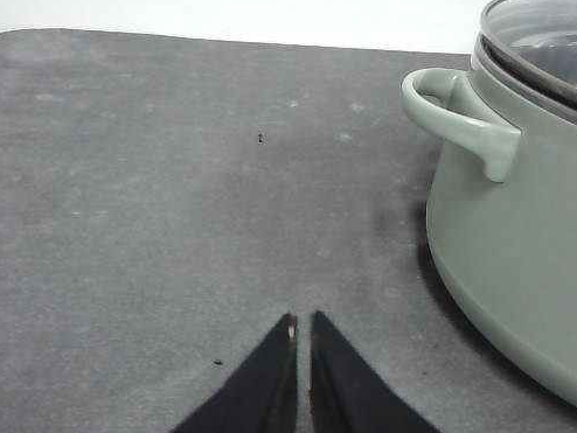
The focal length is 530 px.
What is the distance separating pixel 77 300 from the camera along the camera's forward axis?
29.9 centimetres

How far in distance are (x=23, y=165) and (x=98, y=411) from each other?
24.6 cm

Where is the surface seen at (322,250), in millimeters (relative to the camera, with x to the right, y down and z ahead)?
(22, 22, 344)

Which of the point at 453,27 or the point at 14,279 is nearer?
the point at 14,279

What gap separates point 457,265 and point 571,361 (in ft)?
0.222

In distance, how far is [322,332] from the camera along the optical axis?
117 millimetres

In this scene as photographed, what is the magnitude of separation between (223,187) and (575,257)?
260 mm

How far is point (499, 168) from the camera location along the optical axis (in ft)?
0.721

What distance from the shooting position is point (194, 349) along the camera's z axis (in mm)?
273

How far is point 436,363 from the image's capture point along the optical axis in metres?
0.270

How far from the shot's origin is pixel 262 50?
69.0 centimetres

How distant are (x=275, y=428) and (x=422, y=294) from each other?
0.798 feet

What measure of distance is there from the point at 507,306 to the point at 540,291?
0.021 metres

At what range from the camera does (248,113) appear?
51.9 centimetres

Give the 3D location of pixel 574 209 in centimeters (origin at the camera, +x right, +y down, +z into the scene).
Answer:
(10.8, -0.3, 19.8)

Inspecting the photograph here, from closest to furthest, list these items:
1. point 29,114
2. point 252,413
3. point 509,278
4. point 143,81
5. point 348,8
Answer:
point 252,413 < point 509,278 < point 29,114 < point 143,81 < point 348,8

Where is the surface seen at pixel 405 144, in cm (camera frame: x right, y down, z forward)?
(10.7, -6.6, 47.9)

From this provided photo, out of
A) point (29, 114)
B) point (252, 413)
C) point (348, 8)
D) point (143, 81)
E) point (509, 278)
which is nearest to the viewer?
point (252, 413)

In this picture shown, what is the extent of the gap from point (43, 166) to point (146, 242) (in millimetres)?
133

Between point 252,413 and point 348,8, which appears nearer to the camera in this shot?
point 252,413

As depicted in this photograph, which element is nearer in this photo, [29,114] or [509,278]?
[509,278]

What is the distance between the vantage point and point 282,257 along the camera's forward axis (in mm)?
337

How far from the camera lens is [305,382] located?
121 millimetres
